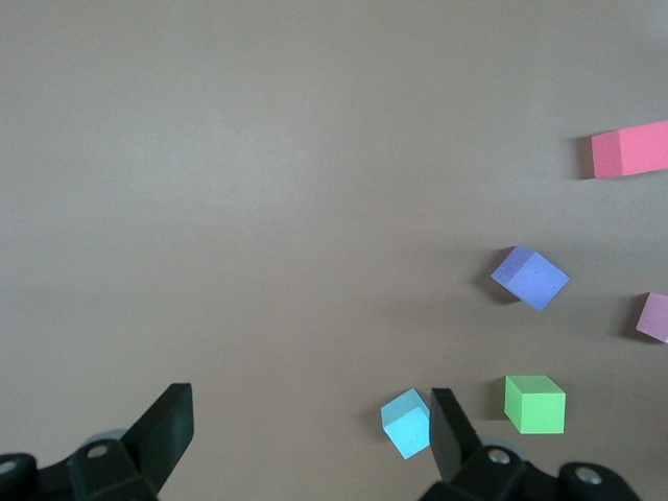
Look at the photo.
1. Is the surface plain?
Yes, it's plain.
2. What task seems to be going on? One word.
Grasping
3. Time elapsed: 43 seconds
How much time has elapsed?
43 seconds
4. What is the distance between the spot seen at (630,149) and the light blue cube seen at (406,424), measured point to point in cm? Format: JSON
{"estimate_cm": 46.9}
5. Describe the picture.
Several colored blocks lie on a plain grey surface, with two black gripper fingers at the bottom edge.
